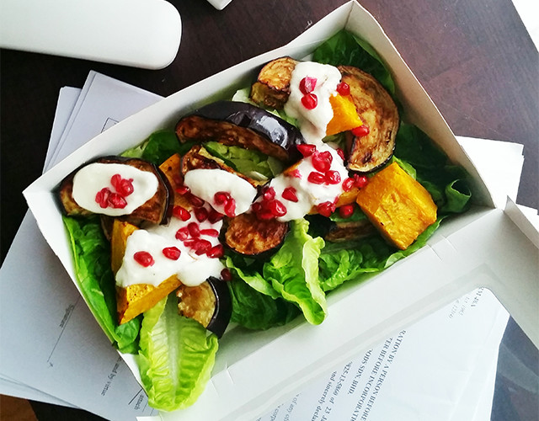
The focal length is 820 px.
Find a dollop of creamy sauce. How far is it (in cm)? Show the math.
Position in the image: (168, 265)
Endpoints: (116, 273), (218, 241)
Span in pixels = sqrt((218 - 116)**2 + (273 - 241)**2) = 107 px
True span ~ 5.5 cm
Depth = focal length * true span / span in pixels = 820 * 5.5 / 107 = 42.1 cm
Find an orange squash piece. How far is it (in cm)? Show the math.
Position in the image: (135, 291)
Endpoints: (114, 219), (145, 311)
Span in pixels = sqrt((145 - 114)**2 + (311 - 219)**2) = 97 px
True span ~ 4.9 cm
Depth = focal length * true span / span in pixels = 820 * 4.9 / 97 = 41.4 cm
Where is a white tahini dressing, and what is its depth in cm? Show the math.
Position in the image: (103, 180)
Endpoints: (73, 187), (157, 186)
Span in pixels = sqrt((157 - 73)**2 + (187 - 186)**2) = 84 px
True span ~ 4.3 cm
Depth = focal length * true span / span in pixels = 820 * 4.3 / 84 = 42.0 cm
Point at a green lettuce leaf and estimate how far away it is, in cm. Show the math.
Position in the image: (98, 280)
Endpoints: (77, 218), (125, 351)
Span in pixels = sqrt((125 - 77)**2 + (351 - 218)**2) = 141 px
True span ~ 7.3 cm
Depth = focal length * true span / span in pixels = 820 * 7.3 / 141 = 42.5 cm
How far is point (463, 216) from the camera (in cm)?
42.4
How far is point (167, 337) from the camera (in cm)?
43.4
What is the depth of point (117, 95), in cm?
46.4
